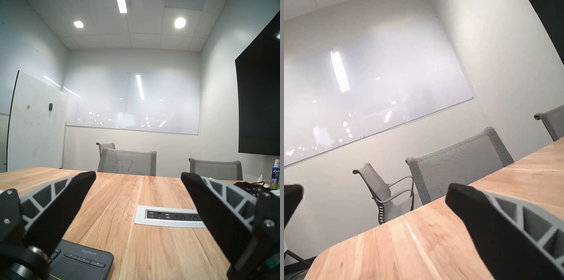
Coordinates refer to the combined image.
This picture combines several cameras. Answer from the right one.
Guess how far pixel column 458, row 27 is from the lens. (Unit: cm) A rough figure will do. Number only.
262
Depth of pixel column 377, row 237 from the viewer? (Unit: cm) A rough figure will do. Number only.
67
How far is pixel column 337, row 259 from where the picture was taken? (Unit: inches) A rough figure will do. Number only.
23
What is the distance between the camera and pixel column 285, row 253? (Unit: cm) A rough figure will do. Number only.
207
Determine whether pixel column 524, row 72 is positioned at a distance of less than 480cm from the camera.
Yep
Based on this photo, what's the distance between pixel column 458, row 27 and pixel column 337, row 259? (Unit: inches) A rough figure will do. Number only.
107
